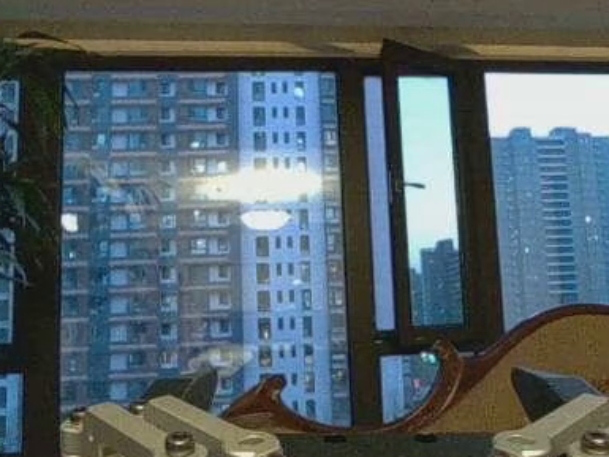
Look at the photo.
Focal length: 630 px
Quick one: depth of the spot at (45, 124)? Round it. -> I'd say 91 in.
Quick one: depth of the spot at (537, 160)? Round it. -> I'd say 103 in.
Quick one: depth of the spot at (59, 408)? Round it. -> I'd say 87 in.
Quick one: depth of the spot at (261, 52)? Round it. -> I'd say 97 in.
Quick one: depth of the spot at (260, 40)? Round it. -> I'd say 94 in.
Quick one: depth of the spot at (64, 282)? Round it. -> I'd say 91 in.
